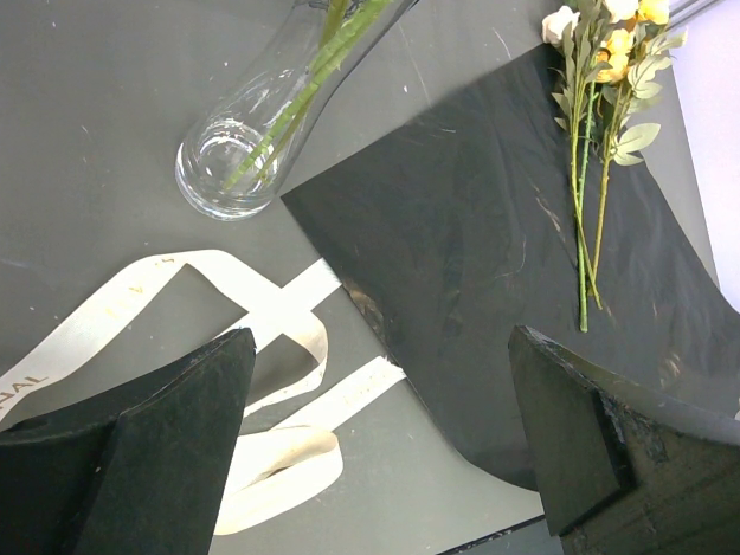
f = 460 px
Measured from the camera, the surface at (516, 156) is 49.7 centimetres away.
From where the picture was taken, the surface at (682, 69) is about 82.4 centimetres away.
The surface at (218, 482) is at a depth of 11.9 centimetres.
